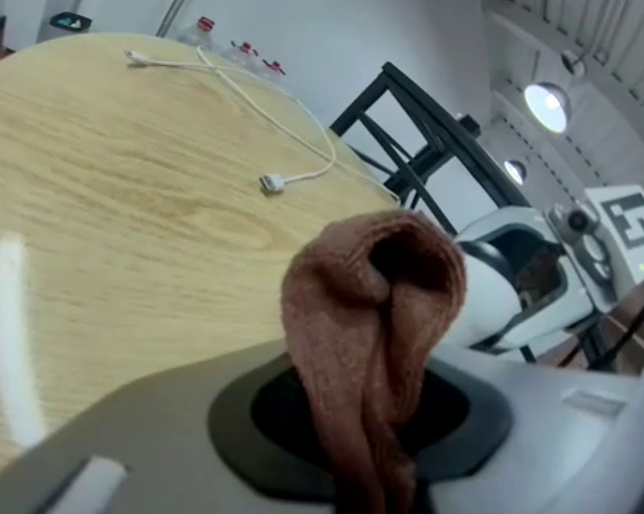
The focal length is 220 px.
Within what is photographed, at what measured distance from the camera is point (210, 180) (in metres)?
0.147

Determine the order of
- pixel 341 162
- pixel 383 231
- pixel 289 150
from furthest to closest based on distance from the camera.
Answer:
pixel 341 162 > pixel 289 150 > pixel 383 231

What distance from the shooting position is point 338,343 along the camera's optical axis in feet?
0.232

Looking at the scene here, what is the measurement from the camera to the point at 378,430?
2.78 inches

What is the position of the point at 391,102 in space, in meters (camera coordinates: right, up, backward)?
(0.731, 1.684, -2.024)

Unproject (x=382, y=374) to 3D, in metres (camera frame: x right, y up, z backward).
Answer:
(0.020, -0.042, -0.073)

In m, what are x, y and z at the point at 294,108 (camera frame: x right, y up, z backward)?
(-0.057, 0.267, -0.355)

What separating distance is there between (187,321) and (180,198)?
0.244ft

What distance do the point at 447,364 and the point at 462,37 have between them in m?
2.972

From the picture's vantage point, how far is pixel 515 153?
106.95 inches

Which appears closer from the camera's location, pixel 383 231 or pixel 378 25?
pixel 383 231

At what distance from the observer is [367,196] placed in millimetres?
354

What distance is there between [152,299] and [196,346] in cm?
2.8

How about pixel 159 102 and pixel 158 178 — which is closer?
pixel 158 178

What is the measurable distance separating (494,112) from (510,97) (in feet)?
2.084

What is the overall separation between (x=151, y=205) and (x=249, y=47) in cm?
176.9

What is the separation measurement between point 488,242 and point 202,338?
20.0cm

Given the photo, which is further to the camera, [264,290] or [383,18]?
[383,18]

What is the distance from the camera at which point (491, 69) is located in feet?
6.037

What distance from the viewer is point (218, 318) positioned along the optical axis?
0.106 m

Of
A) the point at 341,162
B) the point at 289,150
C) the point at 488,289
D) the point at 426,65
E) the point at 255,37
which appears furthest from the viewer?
the point at 426,65

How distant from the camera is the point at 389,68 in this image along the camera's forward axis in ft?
2.054

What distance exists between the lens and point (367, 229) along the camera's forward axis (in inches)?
2.55
